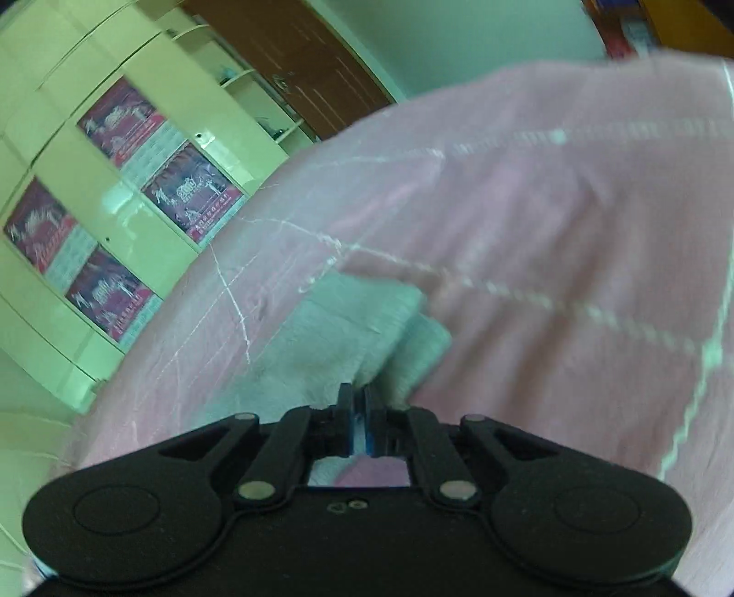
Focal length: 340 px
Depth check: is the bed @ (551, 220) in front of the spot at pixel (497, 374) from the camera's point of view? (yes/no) No
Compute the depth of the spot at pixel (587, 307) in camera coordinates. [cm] 12.5 cm
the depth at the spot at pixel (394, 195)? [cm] 32.0 cm
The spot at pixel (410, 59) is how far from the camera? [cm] 200.3 cm
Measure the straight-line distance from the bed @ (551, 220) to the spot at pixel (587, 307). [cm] 6.8 cm
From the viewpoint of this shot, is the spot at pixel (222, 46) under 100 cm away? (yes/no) No
